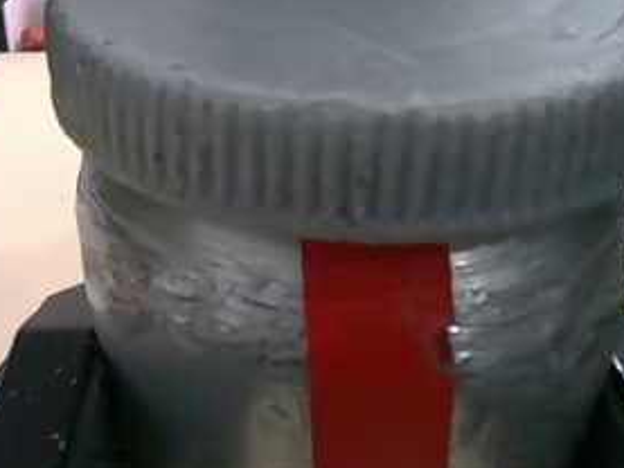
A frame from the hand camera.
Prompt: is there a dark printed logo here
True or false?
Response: False

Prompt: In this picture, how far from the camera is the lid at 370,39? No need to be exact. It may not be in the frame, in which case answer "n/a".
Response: Approx. 6 centimetres

